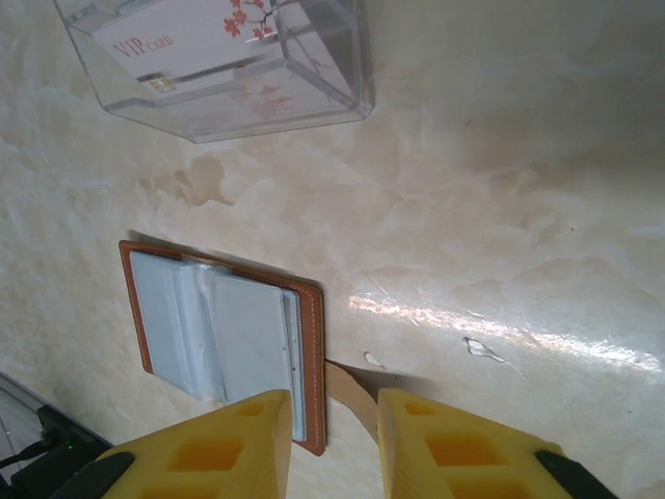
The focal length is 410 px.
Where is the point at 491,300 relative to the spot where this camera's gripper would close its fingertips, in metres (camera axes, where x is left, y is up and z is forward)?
(-0.060, 0.018, 0.061)

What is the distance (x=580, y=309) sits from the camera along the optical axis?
0.139 metres

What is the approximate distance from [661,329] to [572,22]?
9.7cm

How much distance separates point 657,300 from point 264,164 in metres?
0.160

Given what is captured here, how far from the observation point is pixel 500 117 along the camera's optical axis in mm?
134

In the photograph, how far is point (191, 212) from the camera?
233 millimetres

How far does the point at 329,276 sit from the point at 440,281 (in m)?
0.053

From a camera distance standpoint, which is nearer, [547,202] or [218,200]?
[547,202]

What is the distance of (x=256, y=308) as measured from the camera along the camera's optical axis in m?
0.211

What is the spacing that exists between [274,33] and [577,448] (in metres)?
0.186

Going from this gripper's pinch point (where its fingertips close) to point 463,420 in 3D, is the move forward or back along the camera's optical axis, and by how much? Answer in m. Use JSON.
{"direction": "back", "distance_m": 0.020}

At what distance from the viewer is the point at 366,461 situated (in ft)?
0.722

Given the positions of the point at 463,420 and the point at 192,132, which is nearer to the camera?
the point at 463,420

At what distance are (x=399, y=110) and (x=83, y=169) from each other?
0.238 m

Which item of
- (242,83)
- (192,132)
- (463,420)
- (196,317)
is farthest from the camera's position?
(196,317)

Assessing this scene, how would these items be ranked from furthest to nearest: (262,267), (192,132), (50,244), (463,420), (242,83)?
(50,244) → (262,267) → (192,132) → (242,83) → (463,420)

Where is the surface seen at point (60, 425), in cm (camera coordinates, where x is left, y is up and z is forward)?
(31.3, -19.8, 46.6)

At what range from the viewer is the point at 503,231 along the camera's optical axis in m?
0.144

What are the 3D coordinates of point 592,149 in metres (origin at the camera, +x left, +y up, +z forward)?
(-0.079, 0.032, 0.123)

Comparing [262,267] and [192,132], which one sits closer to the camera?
[192,132]

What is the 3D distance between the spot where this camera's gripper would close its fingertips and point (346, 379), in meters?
0.116

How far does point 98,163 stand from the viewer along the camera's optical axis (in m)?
0.271

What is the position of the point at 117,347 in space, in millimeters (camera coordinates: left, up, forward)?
(181, -79, 341)

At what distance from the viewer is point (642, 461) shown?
0.470 ft

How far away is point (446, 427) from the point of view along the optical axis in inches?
2.78

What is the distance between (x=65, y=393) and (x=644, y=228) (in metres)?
0.536

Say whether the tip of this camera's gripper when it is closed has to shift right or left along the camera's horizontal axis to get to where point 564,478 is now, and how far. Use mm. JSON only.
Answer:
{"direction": "right", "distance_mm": 31}
